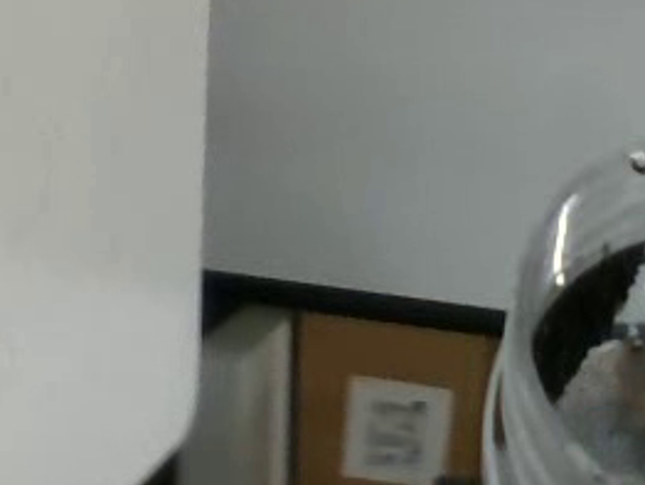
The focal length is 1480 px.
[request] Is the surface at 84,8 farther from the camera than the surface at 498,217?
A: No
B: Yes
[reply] A: No
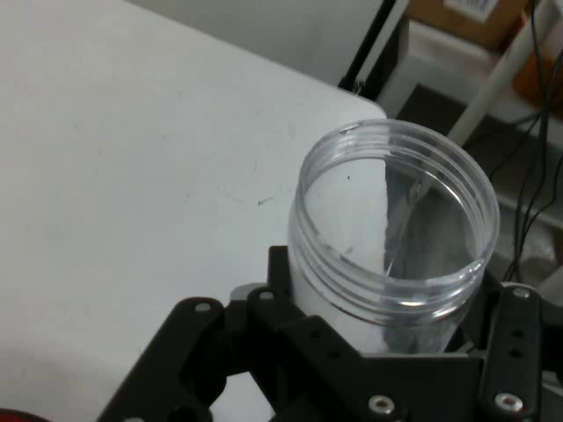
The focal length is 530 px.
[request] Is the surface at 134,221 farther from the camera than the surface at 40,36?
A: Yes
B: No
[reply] B: No
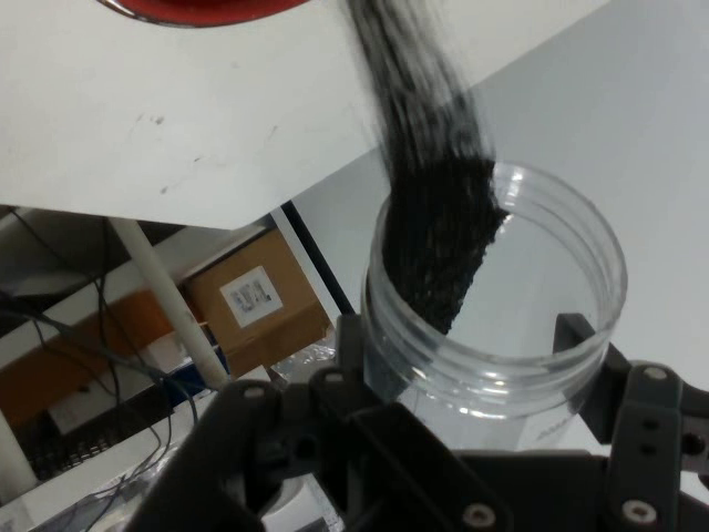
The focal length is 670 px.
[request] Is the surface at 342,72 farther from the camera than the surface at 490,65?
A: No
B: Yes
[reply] A: No
